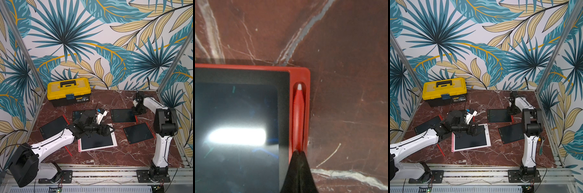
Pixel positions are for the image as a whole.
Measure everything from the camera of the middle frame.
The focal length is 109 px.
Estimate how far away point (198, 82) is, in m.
0.079
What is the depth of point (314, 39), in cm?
7.8
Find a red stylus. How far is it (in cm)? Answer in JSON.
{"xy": [298, 117], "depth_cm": 8.5}
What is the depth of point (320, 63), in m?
0.082
